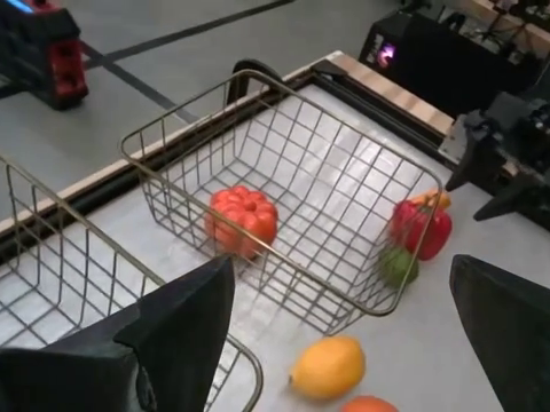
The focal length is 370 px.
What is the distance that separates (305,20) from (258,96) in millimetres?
2863

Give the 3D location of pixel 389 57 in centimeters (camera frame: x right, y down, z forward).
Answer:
(63.0, -81.9, 200.0)

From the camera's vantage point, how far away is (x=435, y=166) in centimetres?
65.2

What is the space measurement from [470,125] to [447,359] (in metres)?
0.294

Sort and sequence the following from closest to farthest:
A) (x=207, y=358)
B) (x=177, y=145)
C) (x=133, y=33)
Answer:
(x=207, y=358)
(x=177, y=145)
(x=133, y=33)

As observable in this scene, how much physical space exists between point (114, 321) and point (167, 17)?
9.608 ft

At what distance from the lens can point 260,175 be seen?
1.747 ft

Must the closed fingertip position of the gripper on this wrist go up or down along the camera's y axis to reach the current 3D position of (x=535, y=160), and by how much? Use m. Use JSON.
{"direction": "up", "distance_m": 0.071}

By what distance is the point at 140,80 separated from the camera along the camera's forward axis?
6.756ft

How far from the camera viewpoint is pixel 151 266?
405 millimetres

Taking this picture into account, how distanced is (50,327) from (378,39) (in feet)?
7.356

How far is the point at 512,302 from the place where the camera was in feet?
0.241

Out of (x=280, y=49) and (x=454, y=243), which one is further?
(x=280, y=49)

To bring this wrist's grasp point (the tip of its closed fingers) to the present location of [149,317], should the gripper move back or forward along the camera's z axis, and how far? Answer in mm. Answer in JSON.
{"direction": "back", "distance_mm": 37}

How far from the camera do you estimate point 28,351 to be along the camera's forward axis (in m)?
0.042

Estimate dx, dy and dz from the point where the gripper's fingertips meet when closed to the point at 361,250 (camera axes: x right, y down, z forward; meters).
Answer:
(0.095, 0.038, 0.375)

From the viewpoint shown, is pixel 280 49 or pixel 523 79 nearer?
pixel 523 79

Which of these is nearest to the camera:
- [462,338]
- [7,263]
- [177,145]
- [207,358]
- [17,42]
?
[207,358]

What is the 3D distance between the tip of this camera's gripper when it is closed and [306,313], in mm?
314

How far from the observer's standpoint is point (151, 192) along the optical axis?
1.535ft

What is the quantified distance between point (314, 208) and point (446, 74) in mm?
1661

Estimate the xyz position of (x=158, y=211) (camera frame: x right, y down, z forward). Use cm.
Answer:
(-13.5, 0.6, 45.0)

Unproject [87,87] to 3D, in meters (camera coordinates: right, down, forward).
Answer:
(-0.857, -0.546, 1.786)

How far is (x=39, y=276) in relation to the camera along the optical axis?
0.371 m

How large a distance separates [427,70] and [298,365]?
1884 mm

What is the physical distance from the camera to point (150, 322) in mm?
69

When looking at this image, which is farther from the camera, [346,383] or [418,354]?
[418,354]
